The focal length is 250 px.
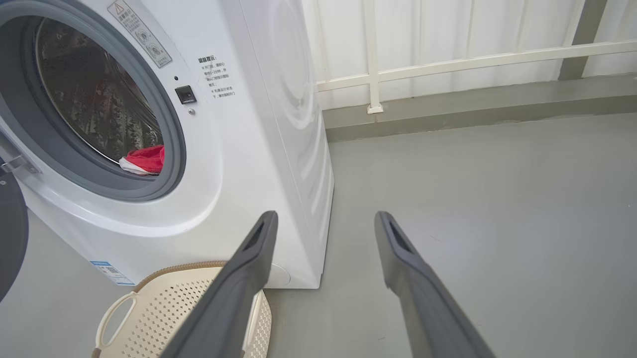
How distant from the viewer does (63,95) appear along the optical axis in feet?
1.47

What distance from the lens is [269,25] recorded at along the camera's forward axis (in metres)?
0.35

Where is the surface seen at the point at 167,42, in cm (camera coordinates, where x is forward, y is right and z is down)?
(27.6, -17.2, -15.5)

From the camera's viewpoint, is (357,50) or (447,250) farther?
(357,50)

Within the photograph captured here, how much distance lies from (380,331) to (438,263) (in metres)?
0.20

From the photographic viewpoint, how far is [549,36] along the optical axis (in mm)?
885

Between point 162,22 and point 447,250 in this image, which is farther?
point 447,250

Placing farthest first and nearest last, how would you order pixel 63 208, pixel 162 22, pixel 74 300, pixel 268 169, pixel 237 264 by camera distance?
pixel 74 300
pixel 63 208
pixel 268 169
pixel 162 22
pixel 237 264

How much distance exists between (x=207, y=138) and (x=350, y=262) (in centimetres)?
41.7

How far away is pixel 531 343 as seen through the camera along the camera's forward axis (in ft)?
1.24

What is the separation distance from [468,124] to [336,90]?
0.57 metres

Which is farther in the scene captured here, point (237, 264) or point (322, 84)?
point (322, 84)

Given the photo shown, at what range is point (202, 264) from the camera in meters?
0.49

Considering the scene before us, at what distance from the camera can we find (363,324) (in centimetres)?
46.0

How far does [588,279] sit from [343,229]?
0.50 metres

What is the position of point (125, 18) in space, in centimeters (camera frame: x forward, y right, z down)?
(26.7, -21.6, -18.0)

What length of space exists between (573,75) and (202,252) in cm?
148.1

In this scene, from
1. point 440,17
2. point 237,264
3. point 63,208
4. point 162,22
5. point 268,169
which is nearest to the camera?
point 237,264

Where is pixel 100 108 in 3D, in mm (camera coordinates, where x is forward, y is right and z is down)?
(523, -476, -153)

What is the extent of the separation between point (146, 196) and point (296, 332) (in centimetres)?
38.0

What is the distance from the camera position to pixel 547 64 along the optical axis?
0.98 metres

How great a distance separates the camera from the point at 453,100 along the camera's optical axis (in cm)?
104.7

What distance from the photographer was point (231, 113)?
300 millimetres
